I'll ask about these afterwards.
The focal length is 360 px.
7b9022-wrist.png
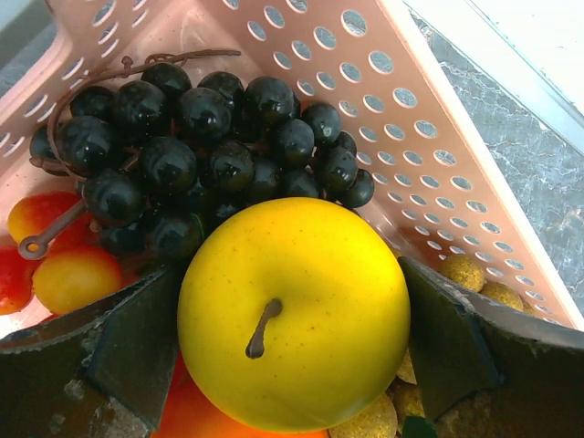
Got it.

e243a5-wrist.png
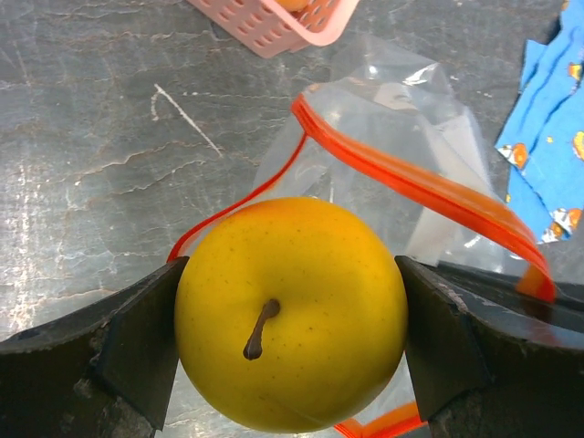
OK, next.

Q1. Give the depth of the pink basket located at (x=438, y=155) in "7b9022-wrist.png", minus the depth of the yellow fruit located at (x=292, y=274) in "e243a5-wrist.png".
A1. 35mm

